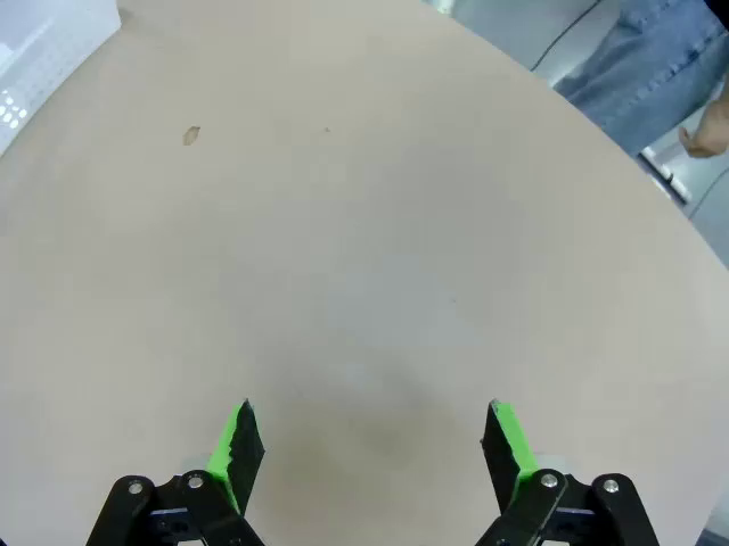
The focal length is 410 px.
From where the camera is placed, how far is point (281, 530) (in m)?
0.225

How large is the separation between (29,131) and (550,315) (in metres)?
0.438

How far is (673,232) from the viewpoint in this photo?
0.309 metres

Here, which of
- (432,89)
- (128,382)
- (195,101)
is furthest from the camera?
(432,89)

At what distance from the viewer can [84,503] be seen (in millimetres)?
206

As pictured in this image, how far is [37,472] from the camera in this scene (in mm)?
203

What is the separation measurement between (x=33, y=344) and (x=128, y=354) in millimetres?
81

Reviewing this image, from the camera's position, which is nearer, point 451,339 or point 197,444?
point 197,444

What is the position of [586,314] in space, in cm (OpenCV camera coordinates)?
(16.2, 1.9, 27.9)

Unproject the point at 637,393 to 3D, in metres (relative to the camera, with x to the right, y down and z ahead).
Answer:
(0.215, 0.083, 0.276)

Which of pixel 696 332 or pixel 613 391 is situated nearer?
pixel 613 391

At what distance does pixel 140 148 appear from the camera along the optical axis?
254mm

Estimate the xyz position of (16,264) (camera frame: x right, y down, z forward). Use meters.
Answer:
(-0.258, -0.019, 0.226)

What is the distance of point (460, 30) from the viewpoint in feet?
1.021

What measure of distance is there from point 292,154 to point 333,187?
0.037m

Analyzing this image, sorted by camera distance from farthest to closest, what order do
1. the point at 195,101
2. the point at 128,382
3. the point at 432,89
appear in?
the point at 432,89, the point at 195,101, the point at 128,382

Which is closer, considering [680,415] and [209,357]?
[209,357]

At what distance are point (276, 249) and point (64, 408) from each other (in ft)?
0.600

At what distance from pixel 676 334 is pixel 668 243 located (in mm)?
82

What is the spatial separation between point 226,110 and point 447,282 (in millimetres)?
197

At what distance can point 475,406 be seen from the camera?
25.6 centimetres

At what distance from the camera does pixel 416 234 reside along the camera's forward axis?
0.887ft

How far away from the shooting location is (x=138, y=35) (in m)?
0.270
